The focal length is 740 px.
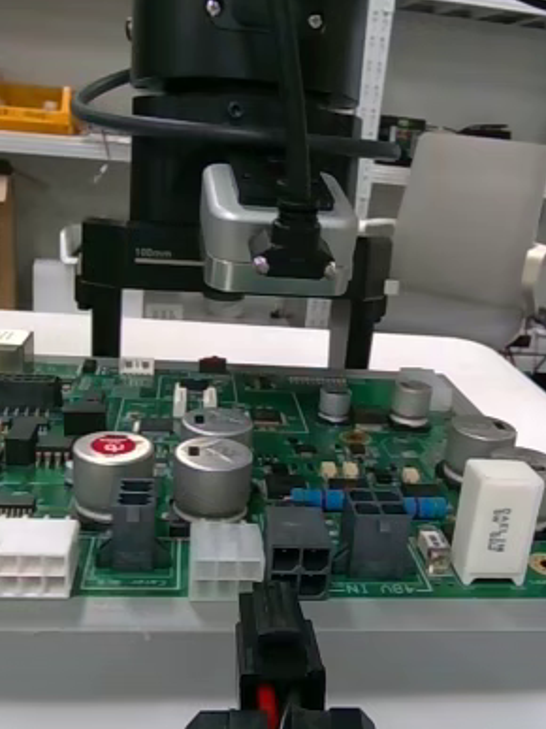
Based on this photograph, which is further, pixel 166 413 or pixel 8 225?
pixel 8 225

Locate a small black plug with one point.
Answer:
(277, 654)

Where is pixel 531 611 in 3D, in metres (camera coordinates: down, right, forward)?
(0.049, 0.052, 0.144)

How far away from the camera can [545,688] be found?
0.141 metres

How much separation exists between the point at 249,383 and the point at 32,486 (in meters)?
0.097

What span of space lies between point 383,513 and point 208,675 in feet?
0.155

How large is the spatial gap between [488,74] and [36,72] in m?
1.638

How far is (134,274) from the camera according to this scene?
0.260 m

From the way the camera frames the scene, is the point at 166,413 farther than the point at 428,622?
Yes

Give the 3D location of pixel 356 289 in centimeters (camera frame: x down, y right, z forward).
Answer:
(-2.8, 3.1, 27.7)

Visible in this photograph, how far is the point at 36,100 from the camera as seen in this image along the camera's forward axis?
2539 mm

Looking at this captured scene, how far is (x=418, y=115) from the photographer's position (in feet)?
9.221

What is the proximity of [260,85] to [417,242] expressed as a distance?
2.068 meters

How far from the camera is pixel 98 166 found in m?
2.621

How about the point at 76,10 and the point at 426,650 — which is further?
the point at 76,10

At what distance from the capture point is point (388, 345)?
0.906 metres

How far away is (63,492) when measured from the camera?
183 millimetres

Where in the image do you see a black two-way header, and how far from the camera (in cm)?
(302, 549), 14.3 cm

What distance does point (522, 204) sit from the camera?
7.039 ft
